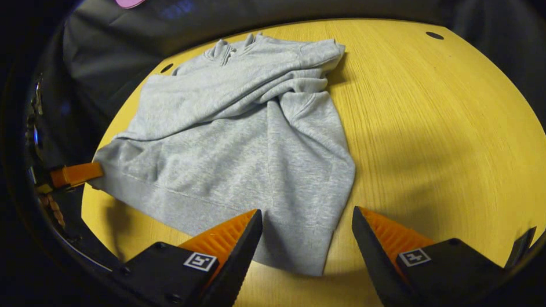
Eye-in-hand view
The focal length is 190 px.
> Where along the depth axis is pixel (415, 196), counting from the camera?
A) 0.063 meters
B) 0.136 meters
B
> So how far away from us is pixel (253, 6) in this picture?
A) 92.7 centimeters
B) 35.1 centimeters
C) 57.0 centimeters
B
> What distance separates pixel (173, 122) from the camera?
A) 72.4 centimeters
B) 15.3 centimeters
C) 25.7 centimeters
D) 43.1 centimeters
C
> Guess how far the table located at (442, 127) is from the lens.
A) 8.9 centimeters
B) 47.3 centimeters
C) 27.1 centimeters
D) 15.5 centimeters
D
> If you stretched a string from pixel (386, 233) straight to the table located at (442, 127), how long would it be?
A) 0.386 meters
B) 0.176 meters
B
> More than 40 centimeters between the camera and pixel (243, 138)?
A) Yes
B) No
B
